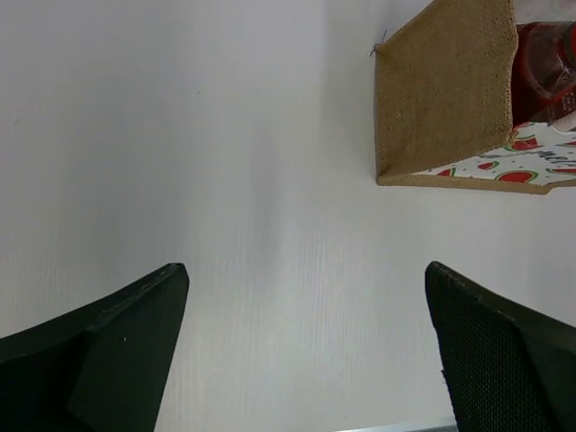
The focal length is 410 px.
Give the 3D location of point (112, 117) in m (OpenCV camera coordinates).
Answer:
(-0.140, -0.079, 0.331)

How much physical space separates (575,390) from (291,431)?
35.0 cm

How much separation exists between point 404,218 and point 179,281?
0.30m

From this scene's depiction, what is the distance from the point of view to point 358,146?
15.49 inches

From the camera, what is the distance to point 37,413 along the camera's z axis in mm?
70

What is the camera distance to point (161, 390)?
12.8cm

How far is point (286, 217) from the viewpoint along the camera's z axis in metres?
0.37

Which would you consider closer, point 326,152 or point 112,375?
point 112,375

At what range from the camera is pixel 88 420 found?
8.6cm

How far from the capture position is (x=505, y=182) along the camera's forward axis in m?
0.44

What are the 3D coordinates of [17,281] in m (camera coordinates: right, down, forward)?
(-0.202, 0.049, 0.308)

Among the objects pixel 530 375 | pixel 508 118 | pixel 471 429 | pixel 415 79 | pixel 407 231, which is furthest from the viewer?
pixel 407 231

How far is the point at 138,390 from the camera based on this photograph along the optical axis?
10.9 cm

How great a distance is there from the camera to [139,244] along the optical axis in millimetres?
334

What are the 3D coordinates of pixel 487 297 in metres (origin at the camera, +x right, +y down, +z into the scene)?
(0.052, 0.021, 0.104)

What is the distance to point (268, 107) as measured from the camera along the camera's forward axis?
0.37m

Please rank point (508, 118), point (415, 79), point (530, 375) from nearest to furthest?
point (530, 375), point (508, 118), point (415, 79)

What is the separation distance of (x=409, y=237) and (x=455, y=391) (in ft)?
0.99

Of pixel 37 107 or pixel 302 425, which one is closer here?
pixel 37 107

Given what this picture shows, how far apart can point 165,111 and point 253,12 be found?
12.1cm

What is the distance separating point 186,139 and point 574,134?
291mm

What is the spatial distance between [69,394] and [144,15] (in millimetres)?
338

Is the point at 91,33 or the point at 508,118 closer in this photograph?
the point at 508,118
